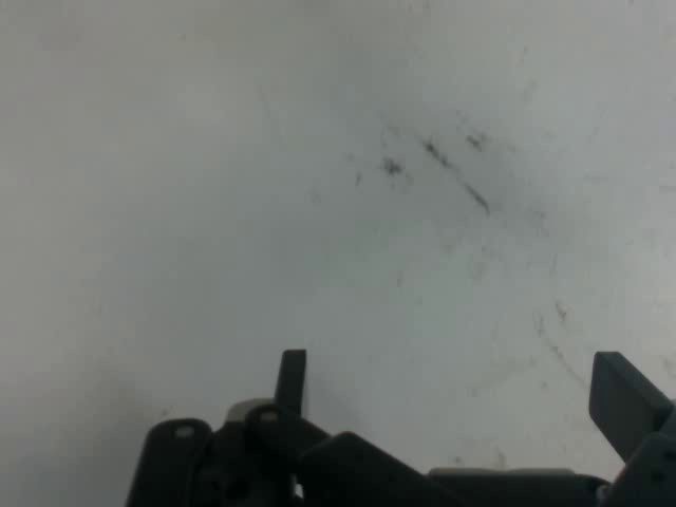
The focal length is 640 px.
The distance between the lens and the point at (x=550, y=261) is 325 mm.
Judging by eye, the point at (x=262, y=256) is 324 mm from the camera.
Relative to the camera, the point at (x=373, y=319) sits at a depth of 319 mm.
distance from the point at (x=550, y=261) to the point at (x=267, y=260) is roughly 143 mm
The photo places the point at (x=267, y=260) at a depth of 323 mm.
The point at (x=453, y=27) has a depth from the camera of 346 mm.
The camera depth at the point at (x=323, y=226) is 327 mm.
